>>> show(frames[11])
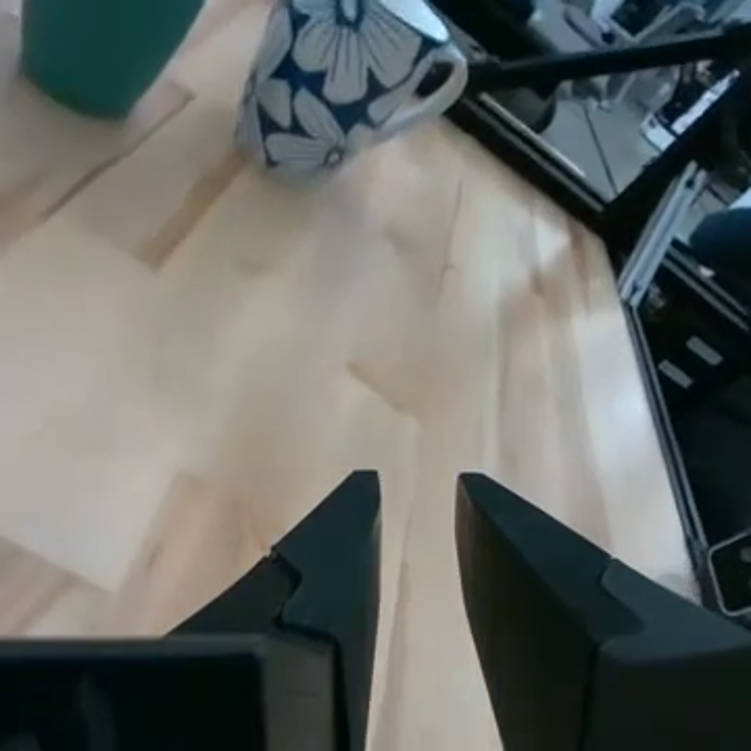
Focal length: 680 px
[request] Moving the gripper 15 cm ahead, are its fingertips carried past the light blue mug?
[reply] Nope.
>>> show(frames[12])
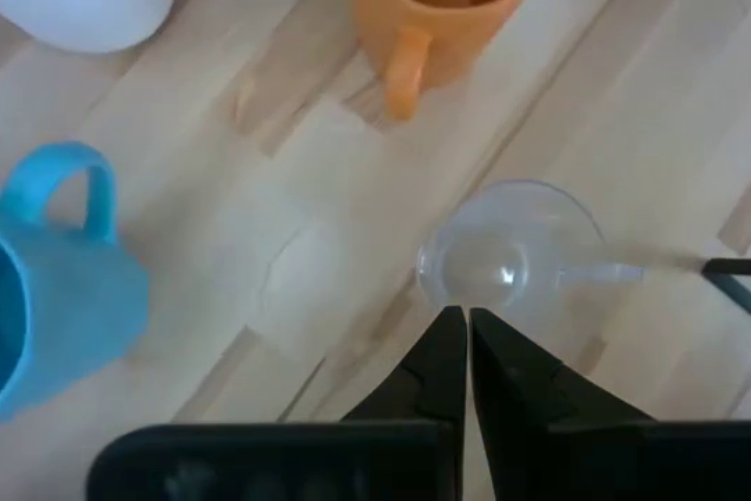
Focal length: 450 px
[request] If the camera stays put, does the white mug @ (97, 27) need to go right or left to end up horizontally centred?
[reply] Right.
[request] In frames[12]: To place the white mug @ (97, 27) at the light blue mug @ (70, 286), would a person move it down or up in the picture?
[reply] Down.
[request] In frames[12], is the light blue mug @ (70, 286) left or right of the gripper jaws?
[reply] Left.
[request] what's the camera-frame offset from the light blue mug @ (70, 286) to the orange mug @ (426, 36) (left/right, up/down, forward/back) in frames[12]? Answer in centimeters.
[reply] 12.8 cm to the right, 9.7 cm up, 1.9 cm forward.
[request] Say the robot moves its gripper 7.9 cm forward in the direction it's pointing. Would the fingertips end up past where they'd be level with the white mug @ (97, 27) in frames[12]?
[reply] Nope.
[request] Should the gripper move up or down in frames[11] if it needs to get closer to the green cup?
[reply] Up.
